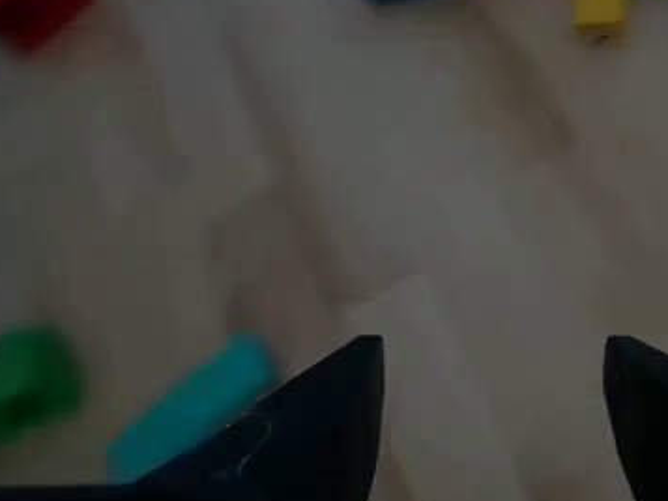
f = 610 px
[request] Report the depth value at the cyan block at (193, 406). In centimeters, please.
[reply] 26.9 cm.
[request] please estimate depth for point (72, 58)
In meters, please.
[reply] 0.405 m.
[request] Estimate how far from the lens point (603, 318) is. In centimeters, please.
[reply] 23.6 cm.
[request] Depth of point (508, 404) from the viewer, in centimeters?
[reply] 23.6 cm.
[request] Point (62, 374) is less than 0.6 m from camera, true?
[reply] Yes.
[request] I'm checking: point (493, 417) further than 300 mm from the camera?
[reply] No.
